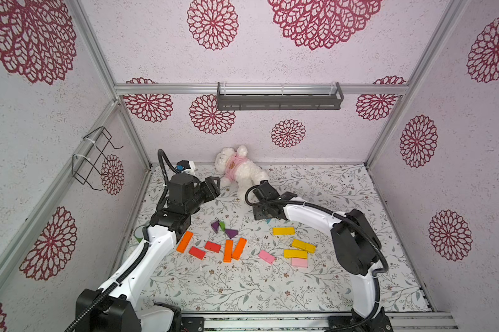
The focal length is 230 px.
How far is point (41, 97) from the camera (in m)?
0.631
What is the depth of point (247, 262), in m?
0.900
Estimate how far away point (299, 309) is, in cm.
79.6
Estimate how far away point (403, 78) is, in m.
0.934
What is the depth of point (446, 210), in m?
0.806
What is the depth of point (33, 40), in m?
0.608
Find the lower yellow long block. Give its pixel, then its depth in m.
(287, 253), 0.917 m
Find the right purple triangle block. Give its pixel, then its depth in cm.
(230, 233), 97.7 cm
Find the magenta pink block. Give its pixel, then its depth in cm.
(264, 255), 91.3 cm
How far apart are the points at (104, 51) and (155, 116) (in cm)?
28.8
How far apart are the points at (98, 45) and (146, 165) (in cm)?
56.6
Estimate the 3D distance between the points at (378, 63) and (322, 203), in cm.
60.0
